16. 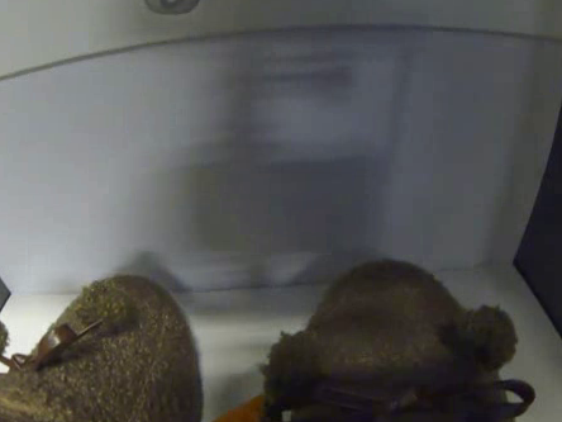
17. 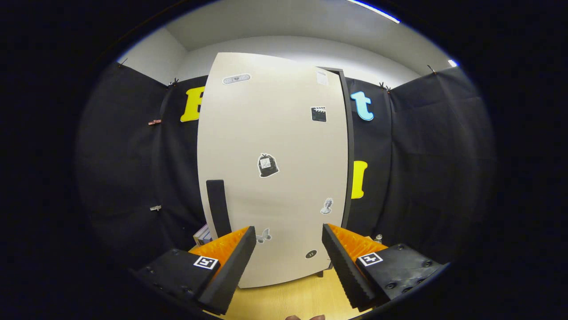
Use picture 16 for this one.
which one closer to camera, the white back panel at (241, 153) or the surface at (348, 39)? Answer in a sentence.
The nearer to the camera, of the white back panel at (241, 153) and the surface at (348, 39), is the surface at (348, 39).
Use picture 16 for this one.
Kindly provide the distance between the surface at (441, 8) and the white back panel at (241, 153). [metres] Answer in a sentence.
The segment joining the surface at (441, 8) and the white back panel at (241, 153) has a length of 0.114 metres.
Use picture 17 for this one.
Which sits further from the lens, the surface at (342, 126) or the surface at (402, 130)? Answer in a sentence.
Checking the surface at (402, 130) against the surface at (342, 126), the farther from the camera turns out to be the surface at (402, 130).
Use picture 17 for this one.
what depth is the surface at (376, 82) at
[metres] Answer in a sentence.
Looking through the camera, the surface at (376, 82) is about 0.975 metres away.
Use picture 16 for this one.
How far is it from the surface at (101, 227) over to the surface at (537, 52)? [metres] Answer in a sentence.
The actual distance between the surface at (101, 227) and the surface at (537, 52) is close to 0.241 metres.
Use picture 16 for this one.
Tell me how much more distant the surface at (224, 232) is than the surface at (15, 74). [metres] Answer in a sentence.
Seen from the camera, the surface at (224, 232) lies further off than the surface at (15, 74) by about 0.061 metres.
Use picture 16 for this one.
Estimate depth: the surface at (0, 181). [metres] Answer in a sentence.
The image puts the surface at (0, 181) at a depth of 0.191 metres.
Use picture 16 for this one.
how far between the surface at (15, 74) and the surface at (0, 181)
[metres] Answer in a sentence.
Measured in 3D, the distance from the surface at (15, 74) to the surface at (0, 181) is 0.072 metres.
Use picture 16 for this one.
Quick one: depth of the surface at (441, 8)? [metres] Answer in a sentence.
Looking through the camera, the surface at (441, 8) is about 0.141 metres away.
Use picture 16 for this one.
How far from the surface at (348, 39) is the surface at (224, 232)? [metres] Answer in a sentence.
A straight line from the surface at (224, 232) to the surface at (348, 39) would be 0.125 metres long.
